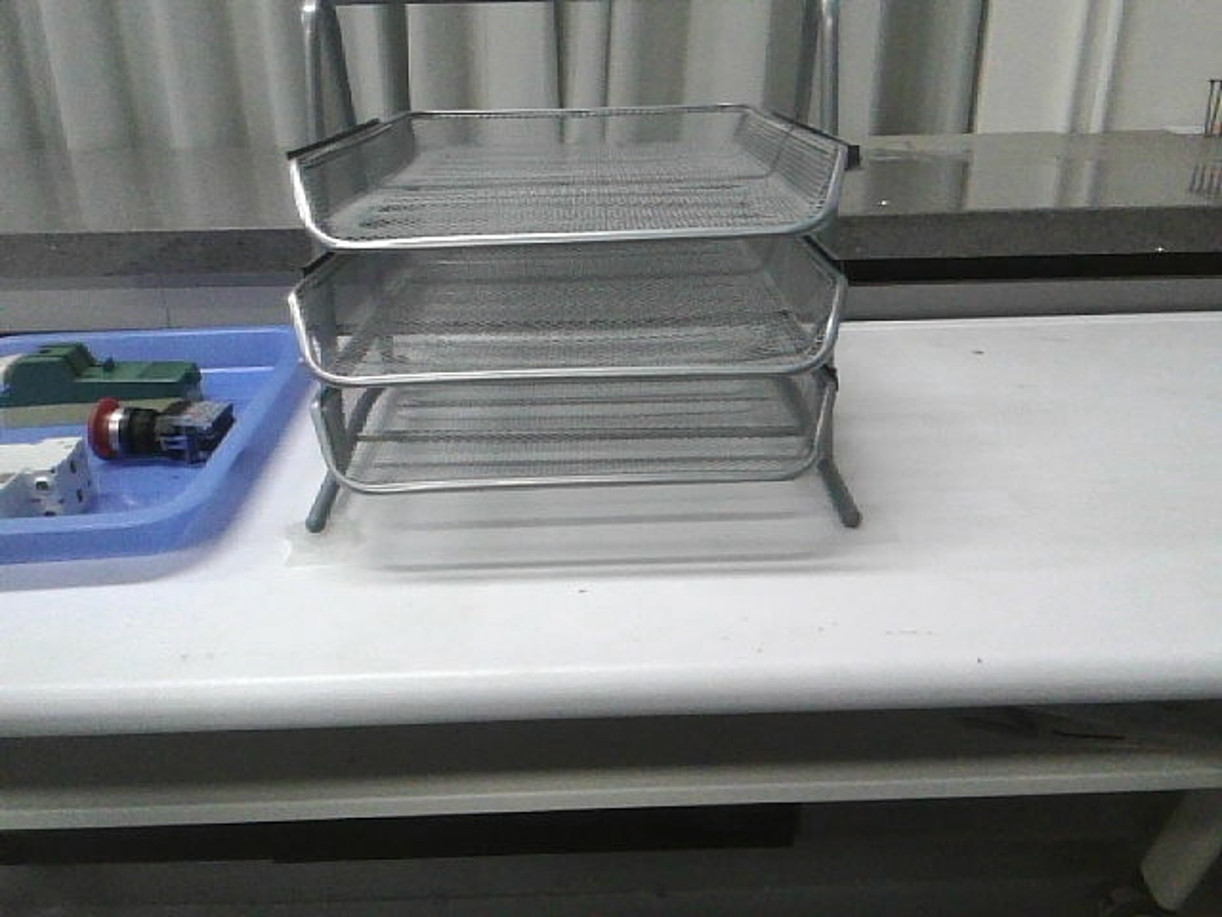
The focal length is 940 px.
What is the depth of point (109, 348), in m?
0.73
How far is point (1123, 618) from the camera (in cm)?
41.7
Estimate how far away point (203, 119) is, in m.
1.36
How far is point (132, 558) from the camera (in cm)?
47.8
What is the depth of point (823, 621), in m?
0.42
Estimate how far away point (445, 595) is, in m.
0.45
